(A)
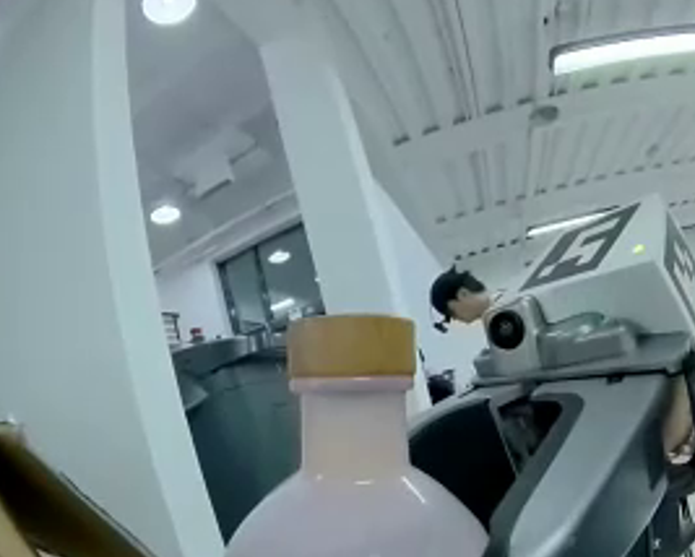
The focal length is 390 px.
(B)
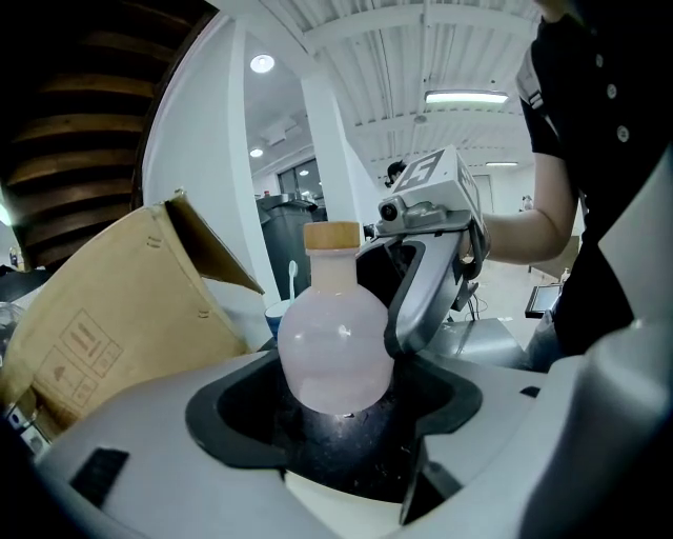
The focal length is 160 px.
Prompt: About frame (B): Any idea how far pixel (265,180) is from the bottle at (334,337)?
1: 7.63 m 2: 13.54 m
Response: 1

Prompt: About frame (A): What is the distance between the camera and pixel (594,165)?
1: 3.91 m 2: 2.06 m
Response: 1

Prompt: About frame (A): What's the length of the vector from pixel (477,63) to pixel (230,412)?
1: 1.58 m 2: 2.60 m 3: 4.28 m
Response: 2

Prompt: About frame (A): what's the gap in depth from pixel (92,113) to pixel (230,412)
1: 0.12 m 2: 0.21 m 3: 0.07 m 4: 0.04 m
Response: 1

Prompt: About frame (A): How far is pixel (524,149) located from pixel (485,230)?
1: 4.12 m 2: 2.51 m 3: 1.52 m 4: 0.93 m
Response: 3

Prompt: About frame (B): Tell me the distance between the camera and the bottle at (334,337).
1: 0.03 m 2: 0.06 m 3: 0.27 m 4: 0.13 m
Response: 2

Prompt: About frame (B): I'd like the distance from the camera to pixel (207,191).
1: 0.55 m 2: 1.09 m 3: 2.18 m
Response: 1

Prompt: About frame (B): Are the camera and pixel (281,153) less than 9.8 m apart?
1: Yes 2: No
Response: 1

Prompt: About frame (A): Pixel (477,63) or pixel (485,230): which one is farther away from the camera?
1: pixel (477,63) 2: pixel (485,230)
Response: 2

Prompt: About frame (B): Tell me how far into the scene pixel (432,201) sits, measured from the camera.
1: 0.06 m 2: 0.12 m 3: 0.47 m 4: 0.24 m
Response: 2

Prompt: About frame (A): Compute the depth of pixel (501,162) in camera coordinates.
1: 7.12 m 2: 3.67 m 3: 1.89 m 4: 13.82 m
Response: 2

